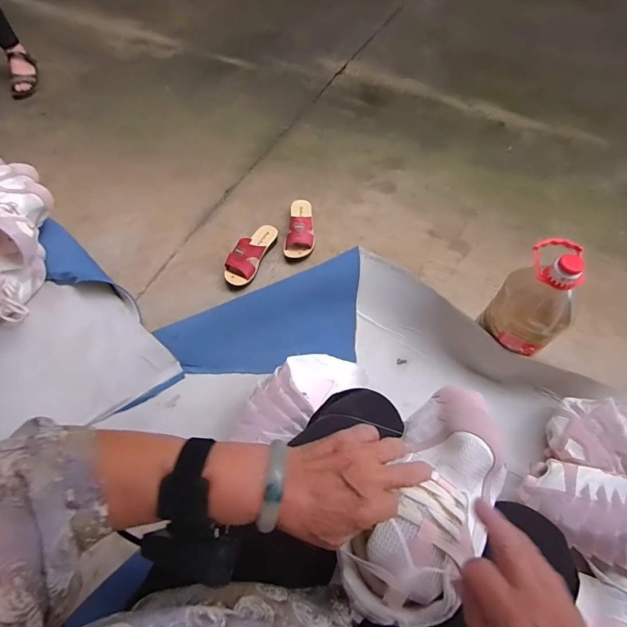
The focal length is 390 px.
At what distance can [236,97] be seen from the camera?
62.10 inches

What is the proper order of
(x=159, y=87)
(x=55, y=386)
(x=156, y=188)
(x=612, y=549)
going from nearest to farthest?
1. (x=612, y=549)
2. (x=55, y=386)
3. (x=156, y=188)
4. (x=159, y=87)

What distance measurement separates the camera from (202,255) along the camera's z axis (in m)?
1.147

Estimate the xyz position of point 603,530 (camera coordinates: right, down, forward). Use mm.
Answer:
(514, 385, 690)

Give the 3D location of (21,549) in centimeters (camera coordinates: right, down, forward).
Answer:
(-17.1, 13.8, 22.5)

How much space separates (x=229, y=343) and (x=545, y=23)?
2.159 metres

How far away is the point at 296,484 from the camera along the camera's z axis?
29.0cm

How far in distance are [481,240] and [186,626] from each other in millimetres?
1233

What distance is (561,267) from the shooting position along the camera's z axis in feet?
2.390

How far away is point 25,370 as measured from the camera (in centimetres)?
95.2

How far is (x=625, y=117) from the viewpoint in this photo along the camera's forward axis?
1.690 meters

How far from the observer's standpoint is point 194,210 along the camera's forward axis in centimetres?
125.0

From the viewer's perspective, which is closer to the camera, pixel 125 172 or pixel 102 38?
pixel 125 172

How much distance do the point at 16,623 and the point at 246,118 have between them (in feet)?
5.203

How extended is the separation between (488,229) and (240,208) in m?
0.799

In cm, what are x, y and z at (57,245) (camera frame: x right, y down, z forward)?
(-71.3, -18.9, 107.7)

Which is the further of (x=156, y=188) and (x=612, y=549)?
(x=156, y=188)

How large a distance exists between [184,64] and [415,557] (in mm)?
2036

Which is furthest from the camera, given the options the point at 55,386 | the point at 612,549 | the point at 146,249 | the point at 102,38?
the point at 102,38

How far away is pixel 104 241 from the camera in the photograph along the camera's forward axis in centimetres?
119.4

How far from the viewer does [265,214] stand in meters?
1.232

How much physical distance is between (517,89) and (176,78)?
153.4 cm

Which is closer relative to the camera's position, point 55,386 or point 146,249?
point 55,386
